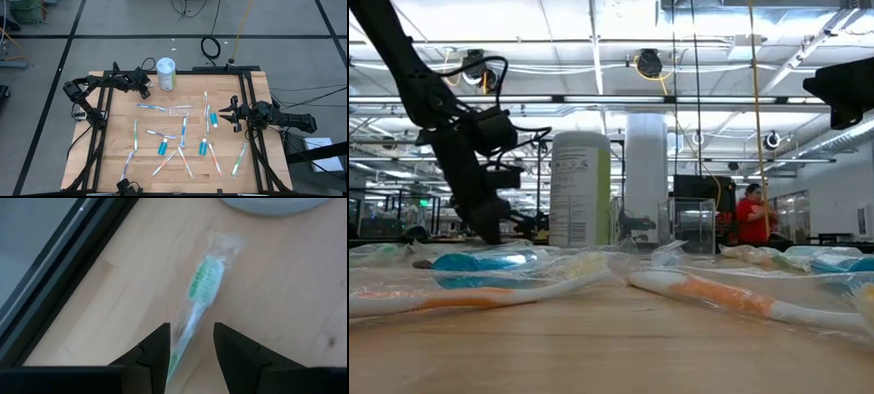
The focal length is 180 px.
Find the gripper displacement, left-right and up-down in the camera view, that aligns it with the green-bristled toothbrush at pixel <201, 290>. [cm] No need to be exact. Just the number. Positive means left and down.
-1, -2
